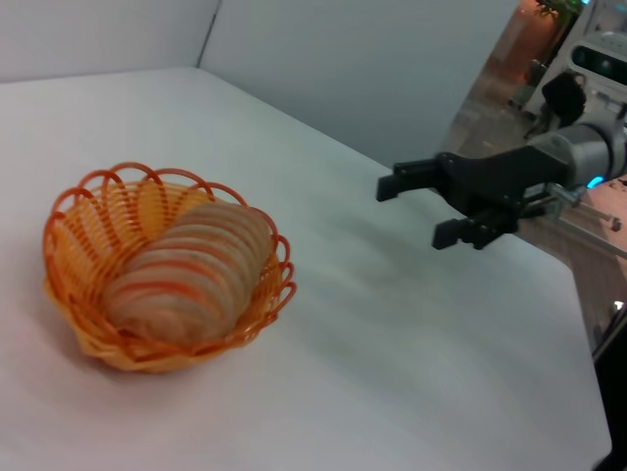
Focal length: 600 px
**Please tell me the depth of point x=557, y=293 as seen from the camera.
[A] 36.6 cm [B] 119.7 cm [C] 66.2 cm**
C

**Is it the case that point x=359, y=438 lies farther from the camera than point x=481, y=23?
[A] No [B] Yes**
A

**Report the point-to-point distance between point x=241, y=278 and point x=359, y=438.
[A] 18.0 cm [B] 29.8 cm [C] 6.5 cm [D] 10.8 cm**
D

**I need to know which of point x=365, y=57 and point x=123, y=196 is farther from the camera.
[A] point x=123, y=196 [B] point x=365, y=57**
B

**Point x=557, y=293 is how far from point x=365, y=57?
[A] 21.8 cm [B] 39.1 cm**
B

